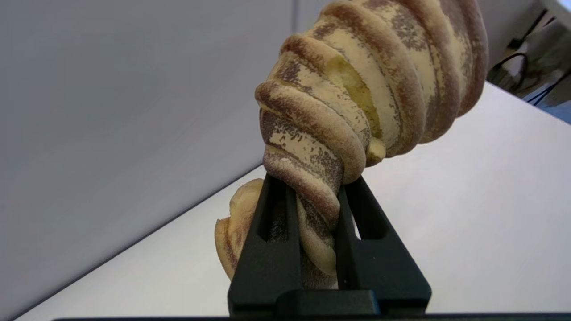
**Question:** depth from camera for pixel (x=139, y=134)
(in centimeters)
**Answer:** 23.1 cm.

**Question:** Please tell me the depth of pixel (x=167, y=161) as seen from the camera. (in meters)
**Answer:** 0.268 m.

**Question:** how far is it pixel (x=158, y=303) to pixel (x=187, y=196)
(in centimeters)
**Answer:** 10.9 cm.

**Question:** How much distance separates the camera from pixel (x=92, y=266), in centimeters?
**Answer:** 28.8 cm.

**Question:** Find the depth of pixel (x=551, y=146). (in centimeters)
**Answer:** 42.7 cm.

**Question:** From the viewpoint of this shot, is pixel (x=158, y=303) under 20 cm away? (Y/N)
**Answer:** N.

